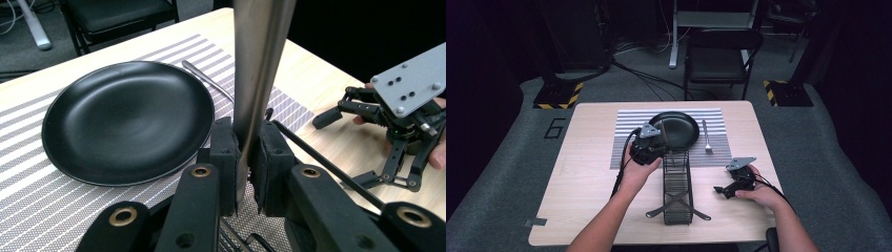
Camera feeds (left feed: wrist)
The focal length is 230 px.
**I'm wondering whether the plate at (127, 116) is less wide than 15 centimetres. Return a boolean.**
False

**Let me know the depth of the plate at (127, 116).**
31.2 centimetres

